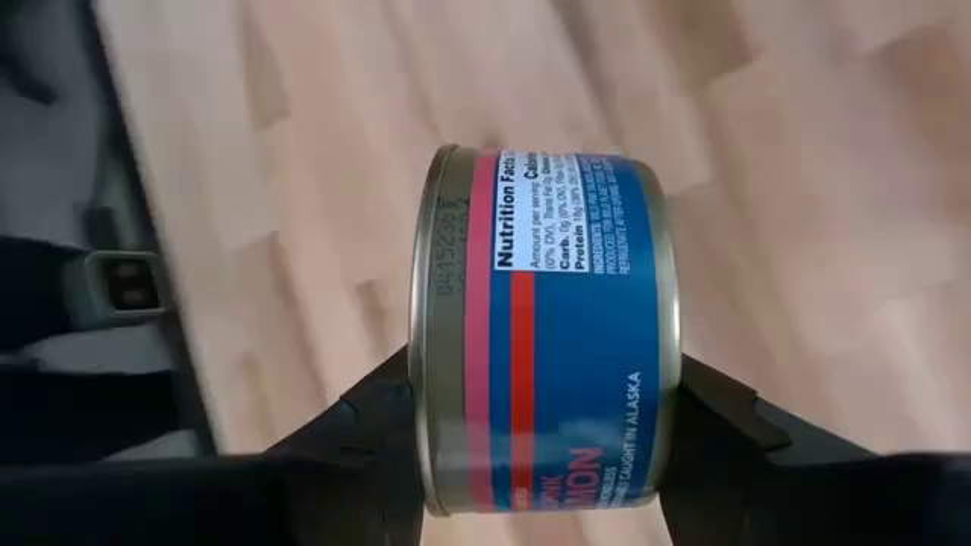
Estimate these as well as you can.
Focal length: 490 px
**Question:** Actual length of the blue-and-red labelled tin, please. Tell me briefly.
**Answer:** Tip to tip, the blue-and-red labelled tin measures about 6.8 cm.

**Question:** Edge to edge, how wide is the blue-and-red labelled tin? Tell me briefly.
**Answer:** A gripper closing on the blue-and-red labelled tin needs an opening of about 4.5 cm.

**Question:** Checking: how far is the blue-and-red labelled tin from my camera right now? Tell me briefly.
**Answer:** Measured from the camera, the blue-and-red labelled tin is 8.0 cm away.

